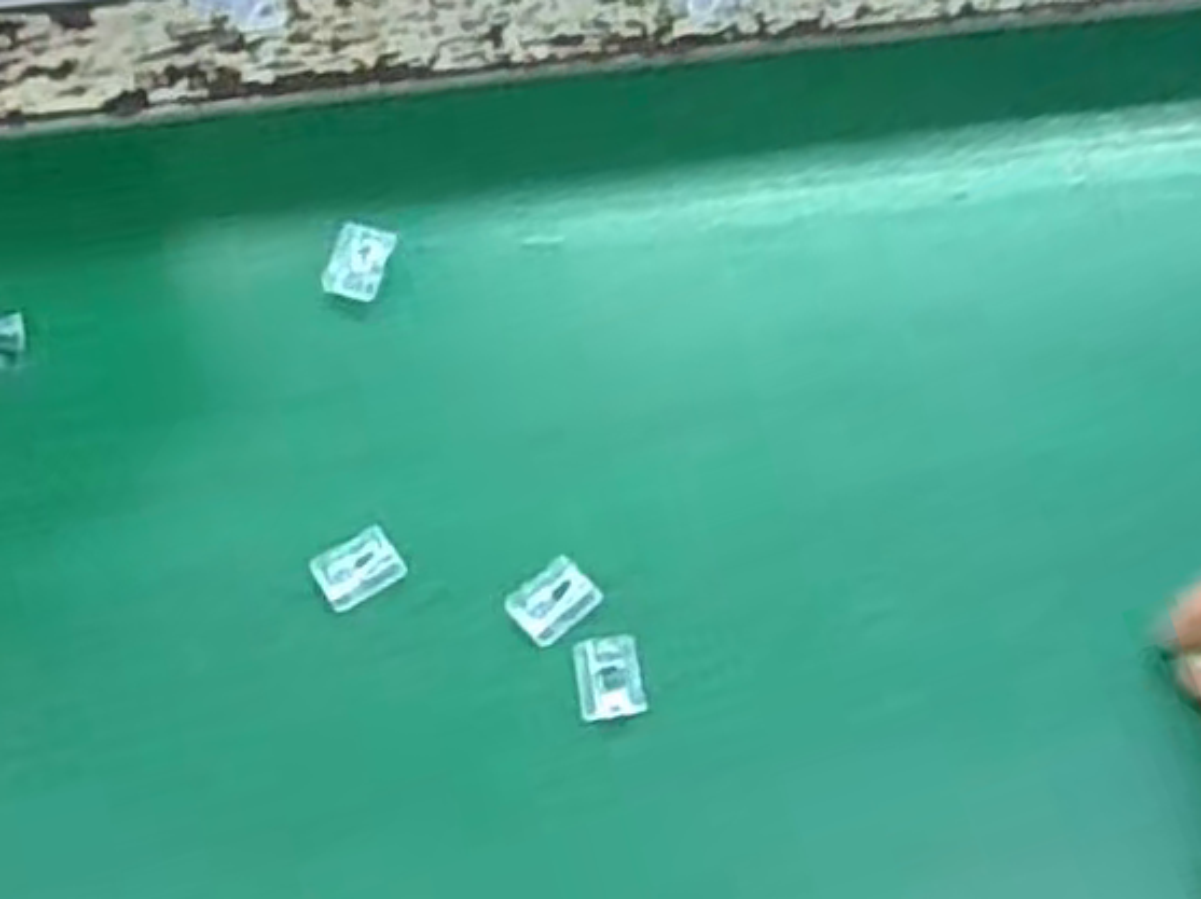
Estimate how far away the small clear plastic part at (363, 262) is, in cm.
42.8
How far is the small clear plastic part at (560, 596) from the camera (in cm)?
37.9
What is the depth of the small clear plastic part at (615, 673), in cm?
37.0
